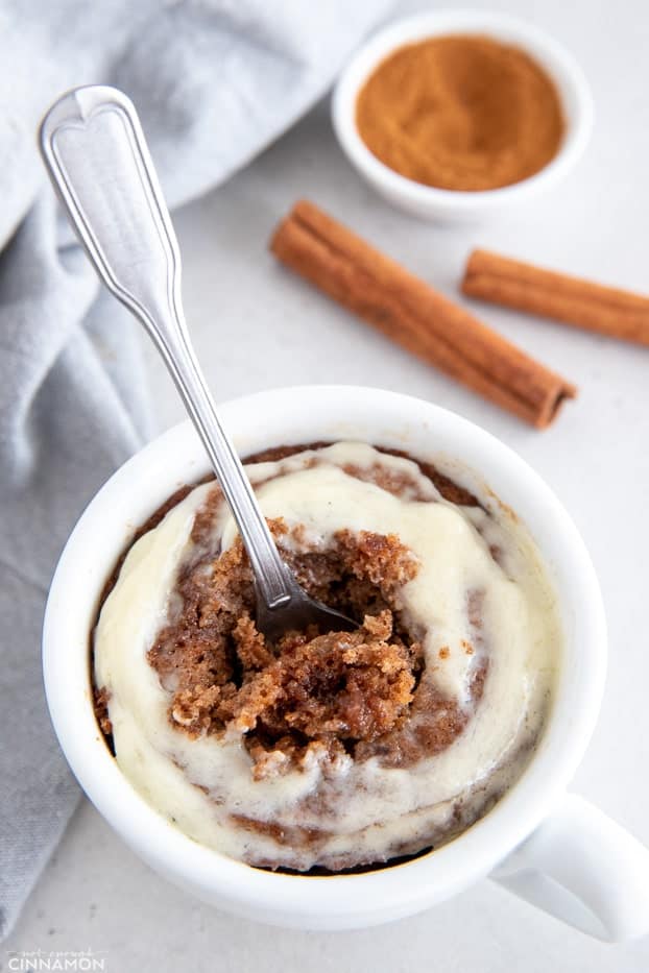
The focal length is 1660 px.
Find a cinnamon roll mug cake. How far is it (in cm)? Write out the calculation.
Pixel: (328, 695)
Edges: (99, 720), (553, 604)
Size in pixels = √((553 - 99)² + (720 - 604)²) = 469 px
True size ≈ 8.0 cm
Distance from the camera = focal length · true size / size in pixels = 1660 · 8.0 / 469 = 28.3 cm
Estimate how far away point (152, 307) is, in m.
0.29
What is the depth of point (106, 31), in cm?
37.4
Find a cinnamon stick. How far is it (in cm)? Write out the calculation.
Pixel: (416, 315)
Edges: (281, 223), (558, 409)
Size in pixels = √((558 - 281)² + (409 - 223)²) = 334 px
True size ≈ 7.8 cm
Distance from the camera = focal length · true size / size in pixels = 1660 · 7.8 / 334 = 38.8 cm
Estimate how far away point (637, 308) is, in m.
0.39
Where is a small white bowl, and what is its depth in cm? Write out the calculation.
Pixel: (445, 197)
Edges: (334, 128), (591, 97)
Size in pixels = √((591 - 334)² + (128 - 97)²) = 259 px
True size ≈ 6.3 cm
Distance from the camera = focal length · true size / size in pixels = 1660 · 6.3 / 259 = 40.4 cm
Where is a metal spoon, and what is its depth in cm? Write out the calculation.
Pixel: (152, 294)
Edges: (69, 94), (298, 628)
Size in pixels = √((298 - 69)² + (628 - 94)²) = 581 px
True size ≈ 10.0 cm
Distance from the camera = focal length · true size / size in pixels = 1660 · 10.0 / 581 = 28.6 cm
